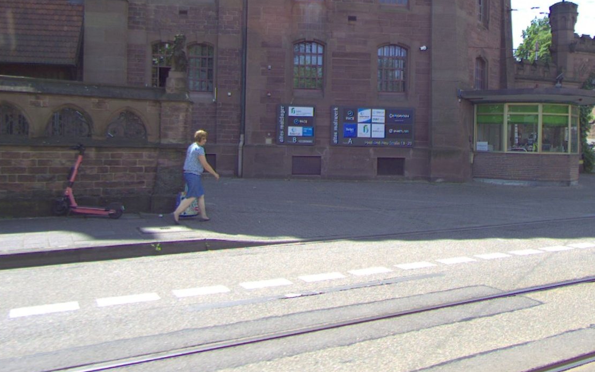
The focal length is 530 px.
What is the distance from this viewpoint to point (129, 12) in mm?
17954

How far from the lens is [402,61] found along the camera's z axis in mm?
18429

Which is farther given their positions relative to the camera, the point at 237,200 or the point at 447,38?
the point at 447,38

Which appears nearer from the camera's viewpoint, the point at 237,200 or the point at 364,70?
the point at 237,200

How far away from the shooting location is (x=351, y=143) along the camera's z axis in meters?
18.4

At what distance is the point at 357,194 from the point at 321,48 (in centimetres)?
659

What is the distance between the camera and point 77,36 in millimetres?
17840

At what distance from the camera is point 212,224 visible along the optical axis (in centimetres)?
896

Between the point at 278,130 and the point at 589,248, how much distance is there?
40.0ft

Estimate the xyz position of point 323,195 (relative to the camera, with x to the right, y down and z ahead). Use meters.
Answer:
(0.67, 0.21, 13.58)

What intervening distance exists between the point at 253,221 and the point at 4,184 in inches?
163

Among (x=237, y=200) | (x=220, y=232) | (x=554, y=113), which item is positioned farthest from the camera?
(x=554, y=113)

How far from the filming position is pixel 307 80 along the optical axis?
60.6 ft

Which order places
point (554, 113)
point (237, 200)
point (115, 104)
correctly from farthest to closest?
point (554, 113) → point (237, 200) → point (115, 104)

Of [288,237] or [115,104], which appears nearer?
[288,237]

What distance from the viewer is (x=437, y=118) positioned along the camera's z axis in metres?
18.0

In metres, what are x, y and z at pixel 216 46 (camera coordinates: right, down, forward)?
(-2.78, -4.66, 18.15)

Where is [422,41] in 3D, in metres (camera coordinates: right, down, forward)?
(4.46, -4.92, 18.14)

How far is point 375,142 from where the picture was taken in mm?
18415

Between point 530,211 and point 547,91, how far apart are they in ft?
22.7

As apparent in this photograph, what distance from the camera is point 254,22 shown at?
17904 millimetres

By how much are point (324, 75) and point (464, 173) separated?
606cm

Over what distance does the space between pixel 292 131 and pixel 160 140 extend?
860cm
